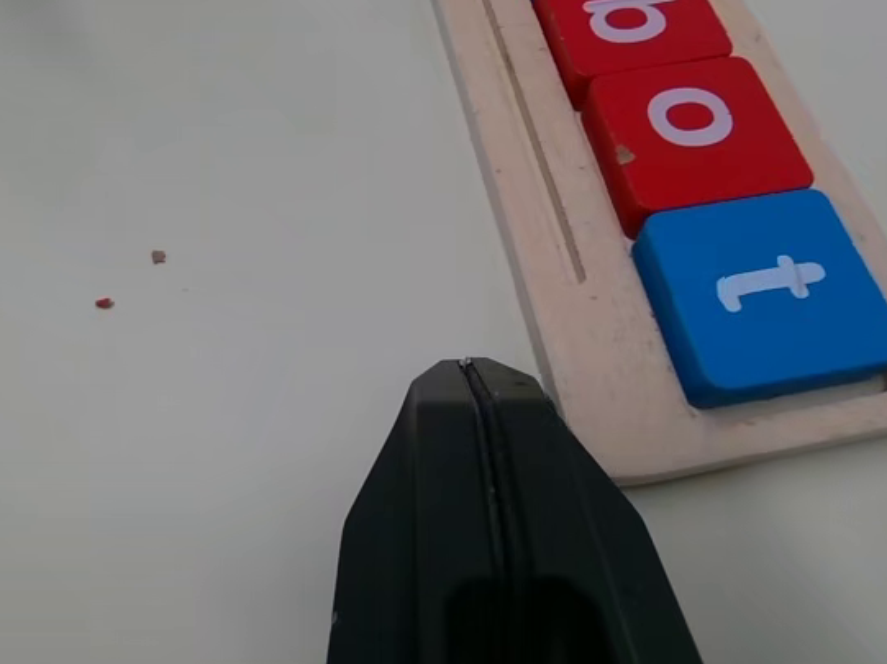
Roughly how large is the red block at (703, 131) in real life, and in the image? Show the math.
Real span ≈ 3.4 cm
Edges: (600, 161), (777, 110)
Span in pixels = sqrt((777 - 600)^2 + (161 - 110)^2) = 184 px
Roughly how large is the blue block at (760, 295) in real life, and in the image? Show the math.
Real span ≈ 3.4 cm
Edges: (657, 316), (869, 274)
Span in pixels = sqrt((869 - 657)^2 + (316 - 274)^2) = 216 px
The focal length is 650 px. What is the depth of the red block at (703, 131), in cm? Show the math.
Distance = focal length * real span / span in pixels = 650 * 3.4 / 184 = 12.0 cm
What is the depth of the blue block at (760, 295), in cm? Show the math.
Distance = focal length * real span / span in pixels = 650 * 3.4 / 216 = 10.2 cm
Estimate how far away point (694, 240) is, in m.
0.106
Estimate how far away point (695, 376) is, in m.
0.098
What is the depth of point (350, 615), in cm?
6.1
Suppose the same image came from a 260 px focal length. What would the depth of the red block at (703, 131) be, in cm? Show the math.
Distance = focal length * real span / span in pixels = 260 * 3.4 / 184 = 4.8 cm
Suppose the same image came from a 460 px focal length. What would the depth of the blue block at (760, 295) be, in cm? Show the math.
Distance = focal length * real span / span in pixels = 460 * 3.4 / 216 = 7.2 cm
